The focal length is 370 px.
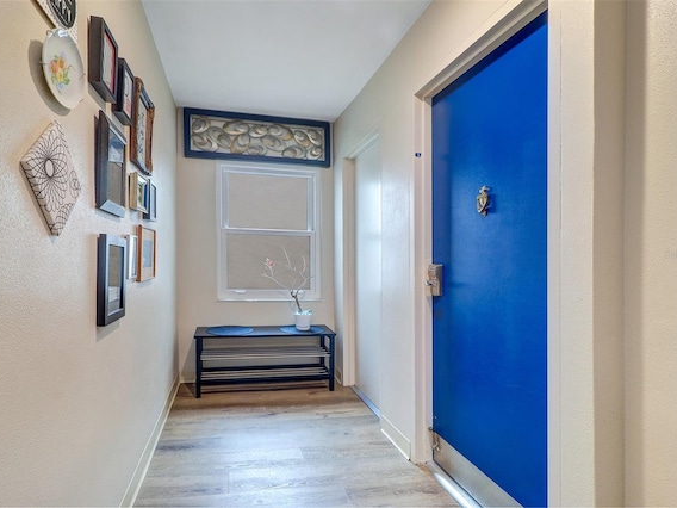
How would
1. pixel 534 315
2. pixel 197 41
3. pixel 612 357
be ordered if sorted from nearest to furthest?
pixel 612 357 < pixel 534 315 < pixel 197 41

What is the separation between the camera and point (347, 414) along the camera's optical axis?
274 cm

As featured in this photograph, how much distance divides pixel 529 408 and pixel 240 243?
274 cm

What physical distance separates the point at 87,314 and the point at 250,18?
1.76 meters

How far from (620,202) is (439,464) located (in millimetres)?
1608

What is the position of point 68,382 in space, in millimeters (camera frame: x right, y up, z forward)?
(-764, -362, 1027)

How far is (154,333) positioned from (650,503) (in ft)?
7.43

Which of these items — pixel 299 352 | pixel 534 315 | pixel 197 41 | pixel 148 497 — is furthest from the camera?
pixel 299 352

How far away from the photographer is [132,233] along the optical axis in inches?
68.1

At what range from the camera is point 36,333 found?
86 cm

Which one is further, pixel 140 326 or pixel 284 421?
pixel 284 421

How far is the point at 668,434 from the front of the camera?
99 centimetres

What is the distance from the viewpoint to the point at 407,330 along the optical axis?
7.02 feet

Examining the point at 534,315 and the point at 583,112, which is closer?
the point at 583,112

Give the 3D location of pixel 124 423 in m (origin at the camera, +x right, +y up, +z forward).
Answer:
(-0.91, -0.73, 1.56)

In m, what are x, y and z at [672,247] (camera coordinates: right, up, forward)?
(0.85, 0.02, 0.98)

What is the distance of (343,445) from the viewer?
2.27 m

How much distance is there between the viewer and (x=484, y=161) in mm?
1663

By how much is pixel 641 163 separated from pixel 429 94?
1208 millimetres

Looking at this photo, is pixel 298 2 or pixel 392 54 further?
pixel 392 54

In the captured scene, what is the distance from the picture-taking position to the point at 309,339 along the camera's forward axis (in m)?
3.61

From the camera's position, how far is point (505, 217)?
1543mm

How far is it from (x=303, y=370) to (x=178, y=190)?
1979mm
